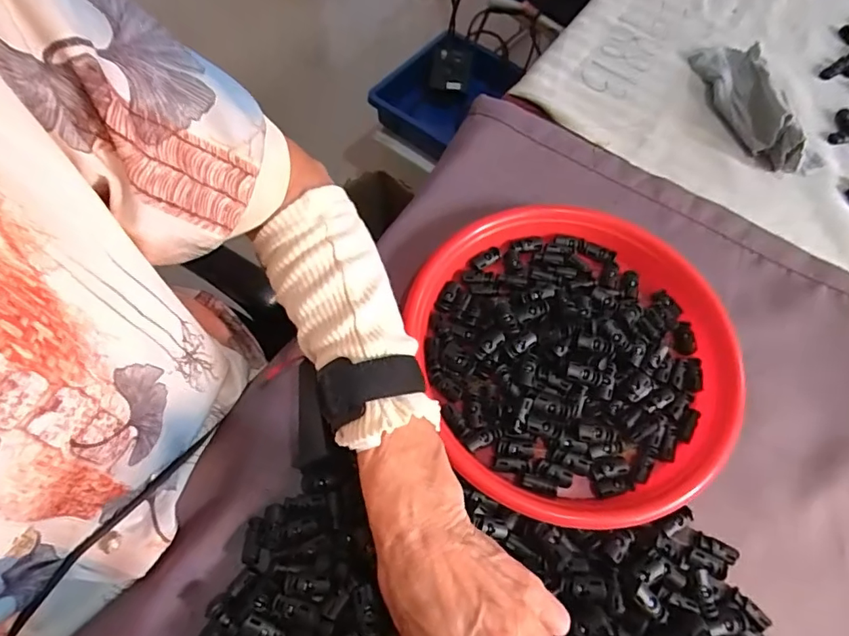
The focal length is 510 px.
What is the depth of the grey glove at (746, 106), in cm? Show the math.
Opposite edges: (720, 46), (784, 172)
Physical size ≈ 14.8 cm
Size in pixels = √((784 - 720)² + (172 - 46)²) = 141 px
Depth = focal length · physical size / size in pixels = 510 · 14.8 / 141 = 53.5 cm
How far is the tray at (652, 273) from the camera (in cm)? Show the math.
Opposite edges: (422, 366), (744, 366)
Physical size ≈ 25.6 cm
Size in pixels = 744 - 422 = 322 px
Depth = focal length · physical size / size in pixels = 510 · 25.6 / 322 = 40.5 cm
